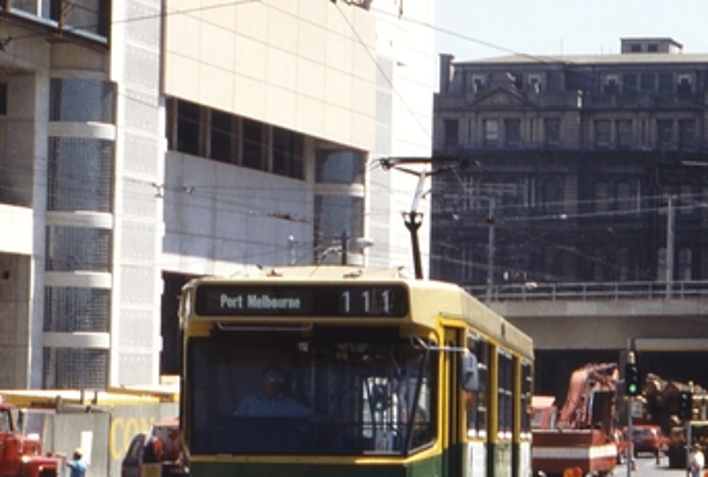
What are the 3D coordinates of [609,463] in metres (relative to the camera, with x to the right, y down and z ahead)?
(6.61, 5.81, 51.12)

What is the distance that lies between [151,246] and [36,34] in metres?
9.98

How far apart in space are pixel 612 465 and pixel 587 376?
3.76m

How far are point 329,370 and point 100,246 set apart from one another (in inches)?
2034

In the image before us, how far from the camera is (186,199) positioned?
77.5 meters

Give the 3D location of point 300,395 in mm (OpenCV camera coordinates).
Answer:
(-470, 1373, 17410)

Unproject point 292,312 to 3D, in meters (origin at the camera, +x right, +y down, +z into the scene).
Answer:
(-0.54, 0.65, 17.33)

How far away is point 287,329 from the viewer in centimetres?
1730

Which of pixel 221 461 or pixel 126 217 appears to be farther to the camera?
pixel 126 217

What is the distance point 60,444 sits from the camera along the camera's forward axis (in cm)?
5388

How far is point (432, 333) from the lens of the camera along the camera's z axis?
57.5 ft

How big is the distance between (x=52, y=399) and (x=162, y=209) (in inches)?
632

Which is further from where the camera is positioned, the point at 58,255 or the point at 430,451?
the point at 58,255

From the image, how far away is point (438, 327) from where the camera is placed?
1769 centimetres

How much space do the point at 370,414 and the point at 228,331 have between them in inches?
56.7

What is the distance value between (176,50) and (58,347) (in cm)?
1178

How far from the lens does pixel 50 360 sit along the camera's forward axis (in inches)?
2670

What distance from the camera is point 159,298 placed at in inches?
2838

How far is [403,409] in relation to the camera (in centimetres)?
1735

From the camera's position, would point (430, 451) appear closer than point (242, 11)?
Yes

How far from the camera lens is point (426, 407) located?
1752 cm
